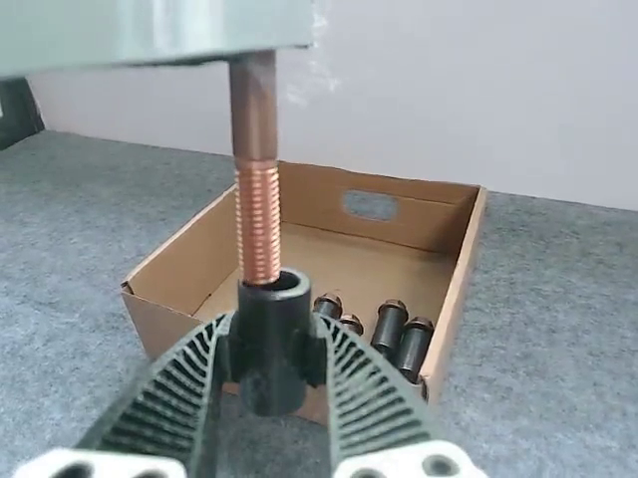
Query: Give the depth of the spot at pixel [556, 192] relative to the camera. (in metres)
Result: It's 0.446 metres away.
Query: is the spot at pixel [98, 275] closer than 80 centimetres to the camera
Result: yep
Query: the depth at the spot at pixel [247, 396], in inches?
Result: It's about 4.8 inches away.
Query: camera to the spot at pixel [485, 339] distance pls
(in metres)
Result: Approximately 0.308 metres.
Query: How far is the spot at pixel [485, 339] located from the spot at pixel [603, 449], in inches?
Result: My estimate is 3.6 inches.
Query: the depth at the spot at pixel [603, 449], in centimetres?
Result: Maybe 23.7 centimetres.
